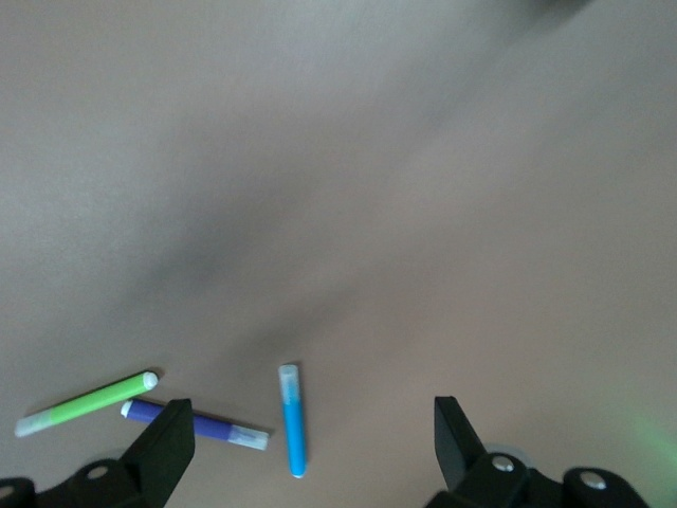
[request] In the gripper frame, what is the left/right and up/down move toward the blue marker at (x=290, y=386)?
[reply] left 32 millimeters / down 79 millimeters
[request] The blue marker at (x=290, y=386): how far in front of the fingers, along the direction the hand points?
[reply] 192 millimeters
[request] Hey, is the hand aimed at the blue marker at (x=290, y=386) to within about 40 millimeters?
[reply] no
